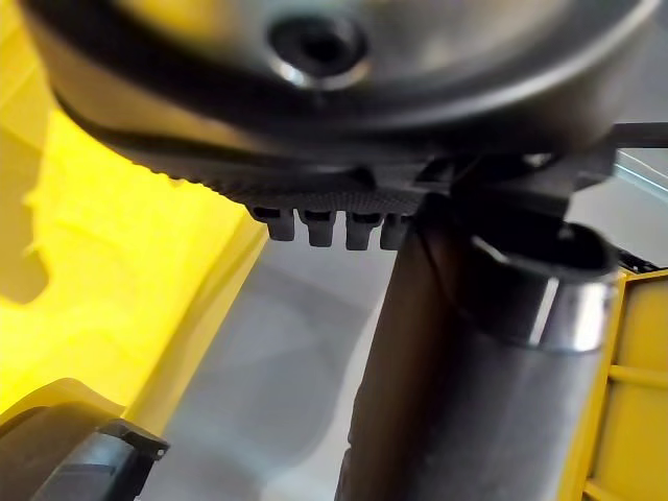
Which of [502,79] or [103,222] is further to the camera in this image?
[103,222]

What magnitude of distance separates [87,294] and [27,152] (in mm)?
90

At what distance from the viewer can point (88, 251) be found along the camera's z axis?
16.4 cm

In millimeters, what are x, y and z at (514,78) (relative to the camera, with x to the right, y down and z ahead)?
(22, -25, 41)

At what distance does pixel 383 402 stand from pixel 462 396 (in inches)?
0.69

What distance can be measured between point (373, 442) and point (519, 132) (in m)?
0.060

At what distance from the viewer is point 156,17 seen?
3.8cm

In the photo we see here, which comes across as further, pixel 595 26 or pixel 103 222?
pixel 103 222

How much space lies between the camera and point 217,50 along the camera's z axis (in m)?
0.041

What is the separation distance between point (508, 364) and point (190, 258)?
0.301 meters

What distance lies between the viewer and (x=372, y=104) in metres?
0.044

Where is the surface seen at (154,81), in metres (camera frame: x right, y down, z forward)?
(-0.027, -0.026, 0.043)

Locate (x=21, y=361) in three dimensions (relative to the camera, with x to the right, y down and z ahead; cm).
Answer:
(-15.5, 4.5, 14.6)

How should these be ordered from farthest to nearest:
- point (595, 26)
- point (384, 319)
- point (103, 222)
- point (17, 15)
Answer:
point (103, 222) → point (17, 15) → point (384, 319) → point (595, 26)

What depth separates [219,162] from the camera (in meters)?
0.055

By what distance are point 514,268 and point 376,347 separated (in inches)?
1.26

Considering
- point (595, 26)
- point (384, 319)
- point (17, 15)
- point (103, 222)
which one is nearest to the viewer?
point (595, 26)

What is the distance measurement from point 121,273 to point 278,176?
0.627ft

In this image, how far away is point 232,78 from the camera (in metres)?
0.043

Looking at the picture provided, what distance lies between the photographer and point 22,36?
0.092 meters

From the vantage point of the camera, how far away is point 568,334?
41mm

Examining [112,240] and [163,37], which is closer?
[163,37]

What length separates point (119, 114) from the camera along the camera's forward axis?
0.048 meters
